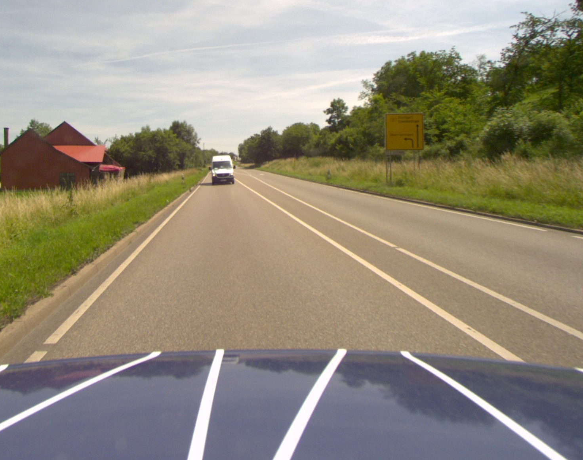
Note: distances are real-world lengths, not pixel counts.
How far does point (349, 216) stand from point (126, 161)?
5716 cm

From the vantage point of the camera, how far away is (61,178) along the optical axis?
3479 centimetres

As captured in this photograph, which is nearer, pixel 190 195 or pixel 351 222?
pixel 351 222

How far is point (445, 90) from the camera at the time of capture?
4785 cm

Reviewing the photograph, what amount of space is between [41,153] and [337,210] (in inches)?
1377

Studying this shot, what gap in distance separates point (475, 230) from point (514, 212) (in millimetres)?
1818

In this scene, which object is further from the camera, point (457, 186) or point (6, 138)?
point (6, 138)

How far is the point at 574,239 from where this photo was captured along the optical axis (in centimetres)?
848

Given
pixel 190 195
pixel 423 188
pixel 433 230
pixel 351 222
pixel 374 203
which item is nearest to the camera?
pixel 433 230

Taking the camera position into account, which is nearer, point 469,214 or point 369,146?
point 469,214

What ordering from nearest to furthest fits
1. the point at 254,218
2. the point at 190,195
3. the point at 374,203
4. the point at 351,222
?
the point at 351,222
the point at 254,218
the point at 374,203
the point at 190,195

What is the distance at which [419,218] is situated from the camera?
1154 centimetres

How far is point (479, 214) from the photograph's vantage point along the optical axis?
11.4 meters

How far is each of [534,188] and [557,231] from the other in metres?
4.58

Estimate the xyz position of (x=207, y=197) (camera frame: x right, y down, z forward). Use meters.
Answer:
(-4.50, -1.63, 18.52)

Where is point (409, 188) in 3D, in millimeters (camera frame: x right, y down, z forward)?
(5690, -2205, 19572)

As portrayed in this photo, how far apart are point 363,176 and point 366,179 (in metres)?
2.31

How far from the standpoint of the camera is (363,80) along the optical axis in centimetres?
7137

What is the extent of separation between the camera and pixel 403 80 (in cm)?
7019

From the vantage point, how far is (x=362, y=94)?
2867 inches

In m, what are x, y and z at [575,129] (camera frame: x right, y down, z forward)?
(15.75, -5.96, 23.44)

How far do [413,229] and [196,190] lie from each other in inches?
727

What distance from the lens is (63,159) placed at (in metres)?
34.5
